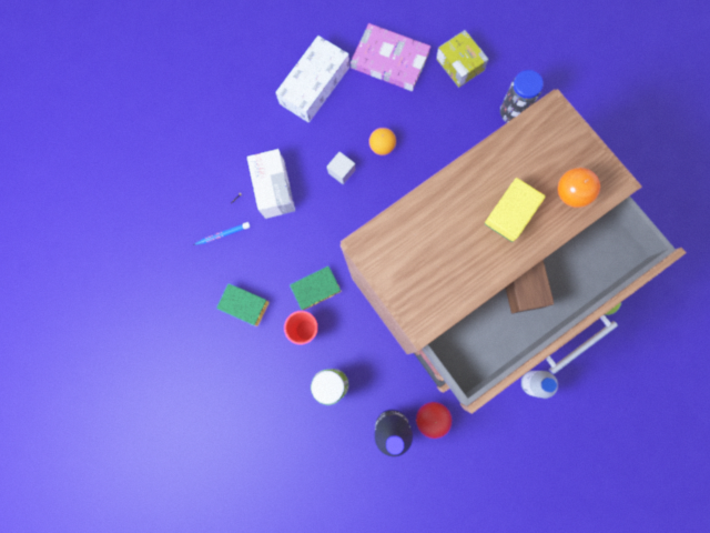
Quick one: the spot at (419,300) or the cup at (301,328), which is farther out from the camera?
cup at (301,328)
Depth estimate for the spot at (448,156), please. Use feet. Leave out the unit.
4.5
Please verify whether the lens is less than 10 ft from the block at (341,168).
yes
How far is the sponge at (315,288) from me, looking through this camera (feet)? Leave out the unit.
4.3
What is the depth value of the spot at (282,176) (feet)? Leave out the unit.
4.3
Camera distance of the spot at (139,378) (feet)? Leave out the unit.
4.3
